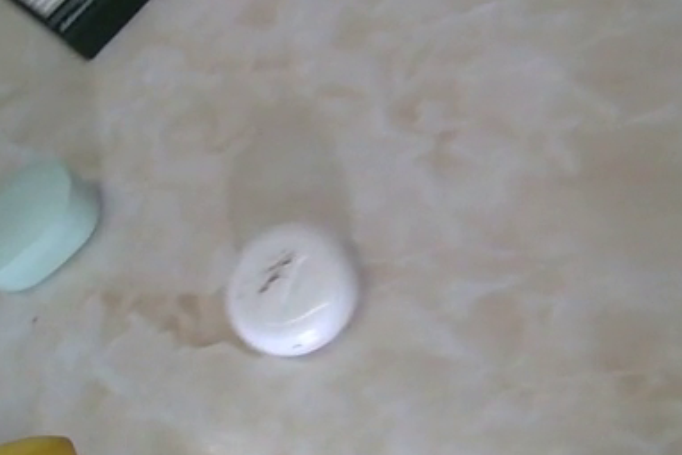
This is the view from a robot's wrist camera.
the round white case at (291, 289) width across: 4.8 centimetres
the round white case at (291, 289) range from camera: 24.8 centimetres
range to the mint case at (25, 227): 28.3 centimetres
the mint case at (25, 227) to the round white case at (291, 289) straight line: 12.2 centimetres
